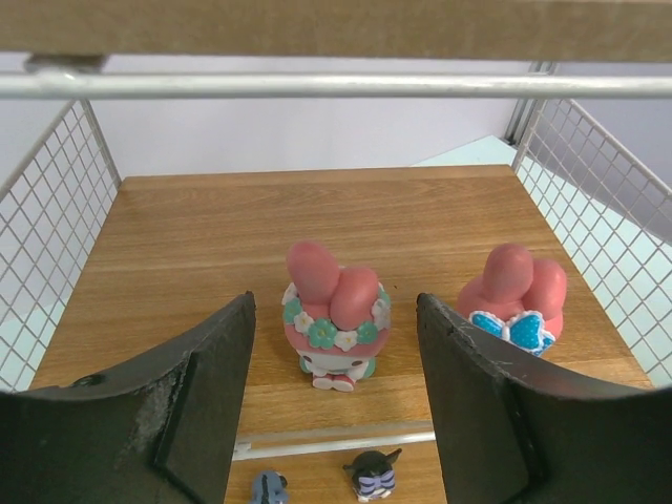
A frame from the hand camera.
(1) Distance between end-effector fingertips and the pink long-eared toy near <515, 301>? Round it.
Solution: 7 cm
(2) Please tell me the depth of the pink bunny toy near <337, 305> as seen from the camera. Round it.
Solution: 15 cm
